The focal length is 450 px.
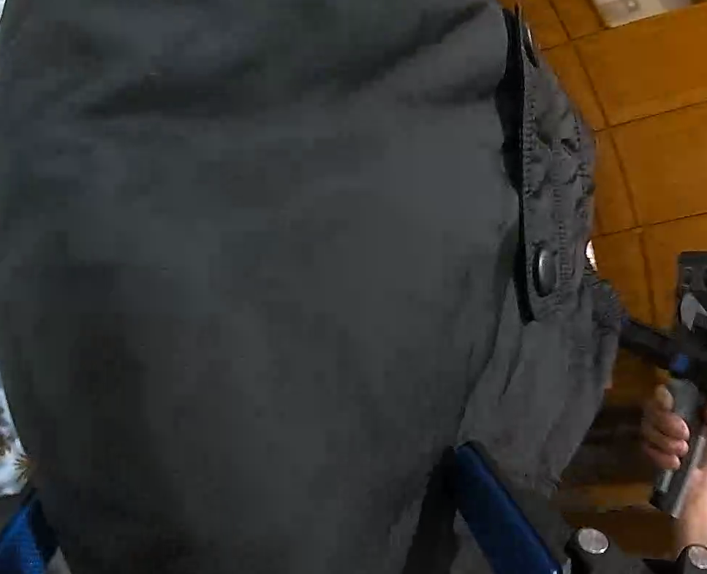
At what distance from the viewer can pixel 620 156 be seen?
1405mm

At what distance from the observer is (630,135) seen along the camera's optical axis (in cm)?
137.3

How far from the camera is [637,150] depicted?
1364 millimetres

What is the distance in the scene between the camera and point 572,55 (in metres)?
1.454

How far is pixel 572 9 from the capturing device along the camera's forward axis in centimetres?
141.7

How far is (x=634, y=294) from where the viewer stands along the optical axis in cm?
142.0

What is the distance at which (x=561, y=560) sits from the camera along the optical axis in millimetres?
66

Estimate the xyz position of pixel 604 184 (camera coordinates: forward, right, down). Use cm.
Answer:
(144.9, 94.1, -38.8)

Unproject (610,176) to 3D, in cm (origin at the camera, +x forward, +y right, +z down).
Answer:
(143.2, 96.6, -41.8)

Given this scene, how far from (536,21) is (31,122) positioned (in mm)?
1998

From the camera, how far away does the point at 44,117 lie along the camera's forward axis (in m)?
0.068
